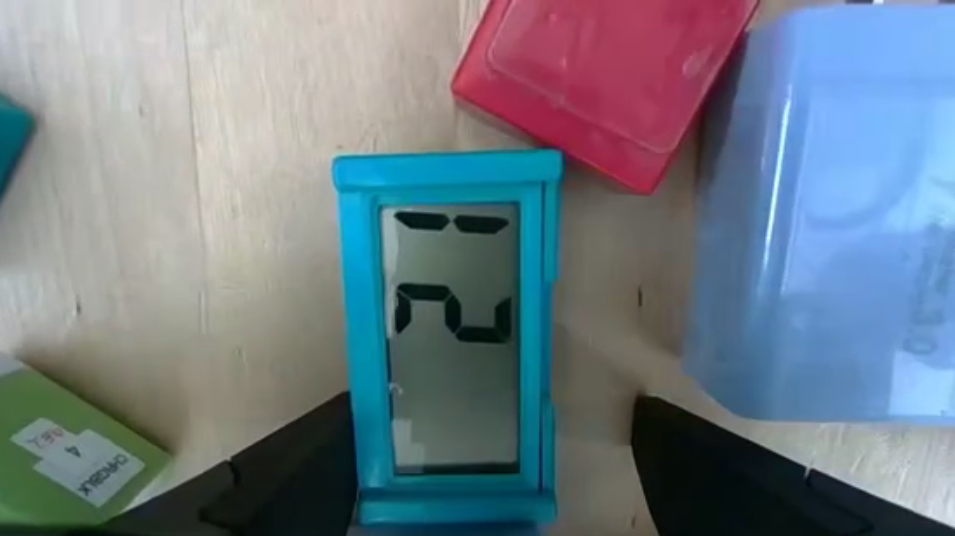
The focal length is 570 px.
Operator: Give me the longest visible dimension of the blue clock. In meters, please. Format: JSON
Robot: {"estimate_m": 0.059}
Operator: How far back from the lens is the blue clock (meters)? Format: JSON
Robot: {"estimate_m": 0.091}
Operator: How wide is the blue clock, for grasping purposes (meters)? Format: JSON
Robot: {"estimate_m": 0.032}
